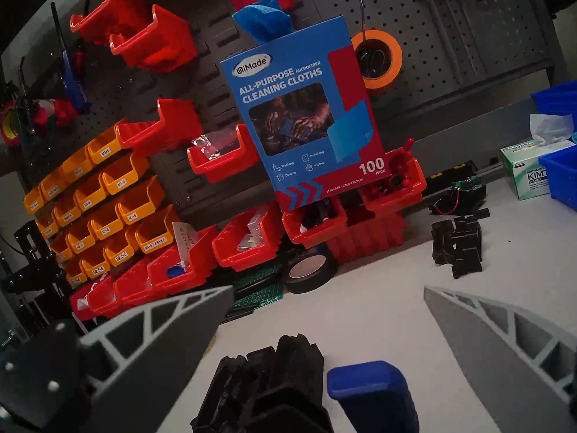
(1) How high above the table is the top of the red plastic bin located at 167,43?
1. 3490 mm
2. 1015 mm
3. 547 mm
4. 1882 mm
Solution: 3
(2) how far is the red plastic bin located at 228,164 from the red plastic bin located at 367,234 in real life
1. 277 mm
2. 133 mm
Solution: 1
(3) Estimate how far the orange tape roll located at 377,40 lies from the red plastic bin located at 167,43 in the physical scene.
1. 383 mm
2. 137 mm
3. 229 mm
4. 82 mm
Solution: 1
